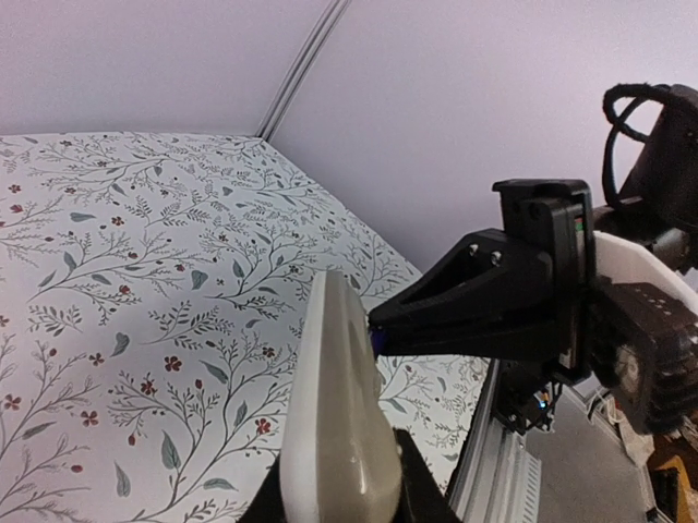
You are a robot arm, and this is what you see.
Can you tell how far pixel (243, 280) is from the camera? (Unit: centimetres) Roughly is fine.
Answer:
43 cm, roughly.
Compute the depth of pixel (527, 374) in camera coordinates. (Unit: centimetres) Roughly is fine.
Answer:
Close to 53 cm.
Nearer to camera: pixel (485, 457), or pixel (170, 34)?
Answer:
Closer: pixel (485, 457)
depth of pixel (75, 195) relative to pixel (401, 306), how much more
(Unit: centimetres) Roughly is fine.
Answer:
Looks like 21 cm.
How far from the camera would you say pixel (135, 481) is? (Unit: centimetres) Roughly is fine.
Answer:
It's 20 cm away.
